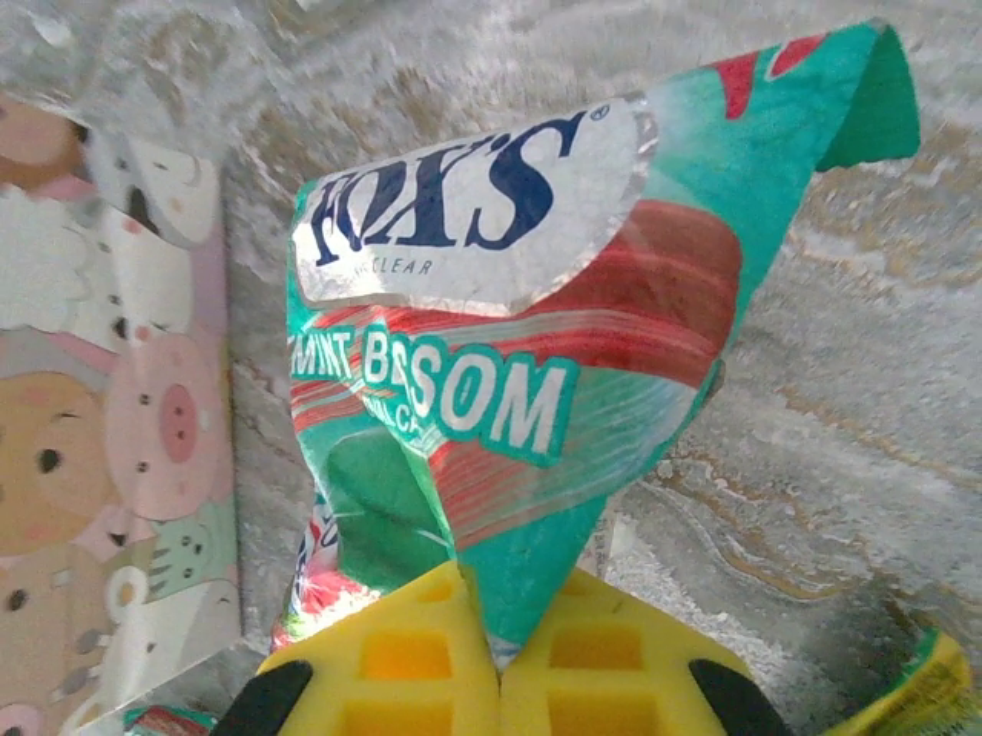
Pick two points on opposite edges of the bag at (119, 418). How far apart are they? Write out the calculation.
Real span ≈ 20.0 cm
Endpoints: (119, 135), (119, 706)
Apparent span = 706 − 135 = 571 px
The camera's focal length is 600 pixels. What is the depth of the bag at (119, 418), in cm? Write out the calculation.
Depth = focal length × real span ÷ apparent span = 600 × 20.0 ÷ 571 = 21.0 cm
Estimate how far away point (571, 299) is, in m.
0.068
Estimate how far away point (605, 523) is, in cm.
19.9
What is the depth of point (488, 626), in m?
0.070
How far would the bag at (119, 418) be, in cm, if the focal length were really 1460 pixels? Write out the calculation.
Depth = focal length × real span ÷ apparent span = 1460 × 20.0 ÷ 571 = 51.1 cm
